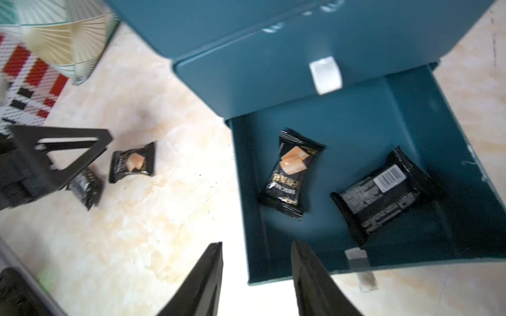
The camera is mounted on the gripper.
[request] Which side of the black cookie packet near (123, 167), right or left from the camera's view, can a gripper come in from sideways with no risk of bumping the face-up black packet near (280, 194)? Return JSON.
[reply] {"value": "left"}
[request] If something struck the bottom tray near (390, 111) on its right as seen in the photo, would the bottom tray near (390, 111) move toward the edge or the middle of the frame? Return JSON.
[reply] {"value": "the middle"}
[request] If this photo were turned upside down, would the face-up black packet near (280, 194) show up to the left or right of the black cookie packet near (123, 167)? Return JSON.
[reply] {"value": "left"}
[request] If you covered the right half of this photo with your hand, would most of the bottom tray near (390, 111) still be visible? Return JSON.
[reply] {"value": "no"}
